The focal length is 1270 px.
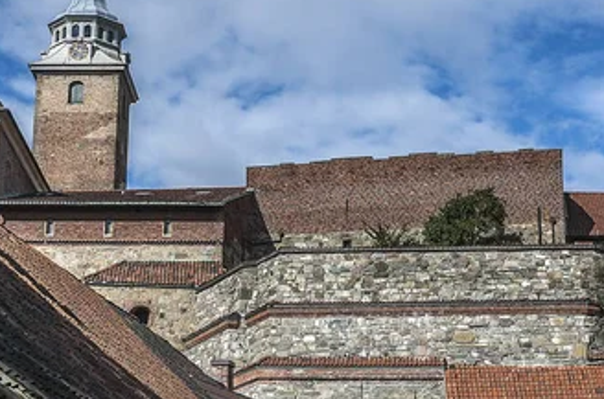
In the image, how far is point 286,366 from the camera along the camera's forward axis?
111 ft

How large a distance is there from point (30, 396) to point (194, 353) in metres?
30.1

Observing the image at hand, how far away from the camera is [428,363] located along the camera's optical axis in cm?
3322

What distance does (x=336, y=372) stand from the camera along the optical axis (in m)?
33.5

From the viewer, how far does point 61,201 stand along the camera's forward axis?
46299mm

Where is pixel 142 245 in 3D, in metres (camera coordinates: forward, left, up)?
(45.89, 5.73, -1.66)

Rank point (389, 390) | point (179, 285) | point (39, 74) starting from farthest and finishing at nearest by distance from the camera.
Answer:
point (39, 74), point (179, 285), point (389, 390)

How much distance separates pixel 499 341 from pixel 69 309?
19825 mm

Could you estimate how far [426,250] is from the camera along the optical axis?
35.2 m

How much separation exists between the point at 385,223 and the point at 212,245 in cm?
770

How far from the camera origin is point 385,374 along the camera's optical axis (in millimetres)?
33200

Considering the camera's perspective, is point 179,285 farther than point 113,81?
No

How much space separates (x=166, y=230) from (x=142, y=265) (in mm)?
2760

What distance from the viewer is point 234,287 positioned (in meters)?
37.5

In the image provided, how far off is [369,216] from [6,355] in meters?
40.6

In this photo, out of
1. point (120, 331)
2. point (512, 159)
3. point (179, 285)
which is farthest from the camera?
point (512, 159)

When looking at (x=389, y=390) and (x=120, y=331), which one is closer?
(x=120, y=331)

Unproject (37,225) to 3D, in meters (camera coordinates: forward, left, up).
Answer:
(46.21, 9.54, -0.94)

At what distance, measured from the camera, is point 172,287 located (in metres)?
41.9

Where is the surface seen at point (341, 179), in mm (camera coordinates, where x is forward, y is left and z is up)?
(51179, -1591, 810)

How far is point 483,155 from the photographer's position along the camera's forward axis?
163ft

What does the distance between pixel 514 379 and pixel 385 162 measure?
21.3 metres

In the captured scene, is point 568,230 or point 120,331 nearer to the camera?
point 120,331
